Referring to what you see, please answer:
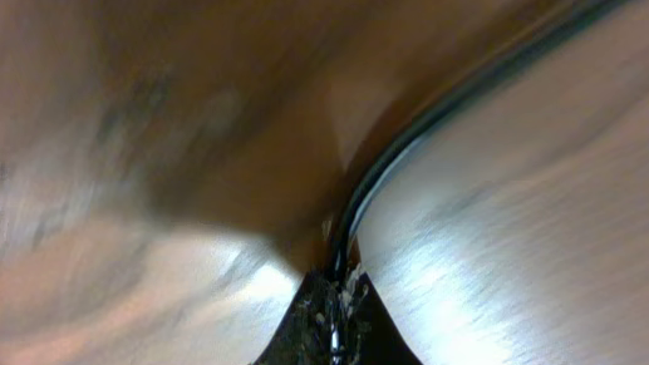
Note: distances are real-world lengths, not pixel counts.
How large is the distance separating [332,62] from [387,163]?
2.3cm

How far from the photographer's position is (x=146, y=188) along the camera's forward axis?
85 millimetres

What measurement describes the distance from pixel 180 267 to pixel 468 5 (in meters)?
0.082

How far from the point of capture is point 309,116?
78mm

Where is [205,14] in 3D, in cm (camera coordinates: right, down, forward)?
(-2.0, -2.9, 6.9)

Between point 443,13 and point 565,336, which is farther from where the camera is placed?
point 565,336

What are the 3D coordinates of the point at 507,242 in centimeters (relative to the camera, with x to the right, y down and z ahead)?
(4.2, 1.4, 9.4)

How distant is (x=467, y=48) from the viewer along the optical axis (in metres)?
0.072

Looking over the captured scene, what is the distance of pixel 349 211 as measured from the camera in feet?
0.289

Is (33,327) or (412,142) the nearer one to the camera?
(412,142)

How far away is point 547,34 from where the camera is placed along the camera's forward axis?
0.071 m

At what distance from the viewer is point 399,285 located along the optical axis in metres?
0.099

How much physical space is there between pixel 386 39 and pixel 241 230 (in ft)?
0.165

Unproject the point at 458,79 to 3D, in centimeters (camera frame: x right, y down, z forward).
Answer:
(2.5, -1.9, 7.5)

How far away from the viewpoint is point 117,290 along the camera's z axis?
0.323 ft

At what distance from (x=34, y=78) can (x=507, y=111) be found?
0.089 meters

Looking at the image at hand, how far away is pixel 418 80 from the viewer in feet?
0.246

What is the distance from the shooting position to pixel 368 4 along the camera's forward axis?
0.224 feet

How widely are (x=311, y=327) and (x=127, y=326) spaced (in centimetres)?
6.0

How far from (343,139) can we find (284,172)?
14 millimetres

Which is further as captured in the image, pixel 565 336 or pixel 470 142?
pixel 565 336
